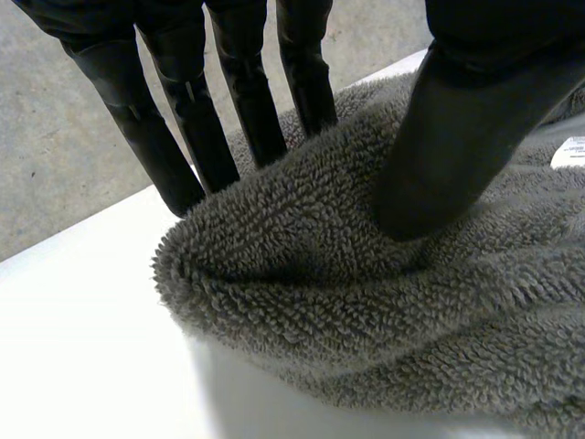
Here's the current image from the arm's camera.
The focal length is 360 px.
**Question:** distance from the spot at (x=31, y=173) to the spot at (x=106, y=164) in inches? Use a full sentence.
**Answer:** The distance separating the spot at (x=31, y=173) and the spot at (x=106, y=164) is roughly 4.3 in.

**Question:** The spot at (x=344, y=86) is further than the spot at (x=65, y=113) by how much in inches? Use a full sentence.
**Answer:** The spot at (x=344, y=86) sits deeper in the scene than the spot at (x=65, y=113), by 8.7 in.

**Question:** distance camera the spot at (x=83, y=260)
Give it in inches. Use a full sentence.
**Answer:** The camera sees the spot at (x=83, y=260) at a depth of 17.9 in.

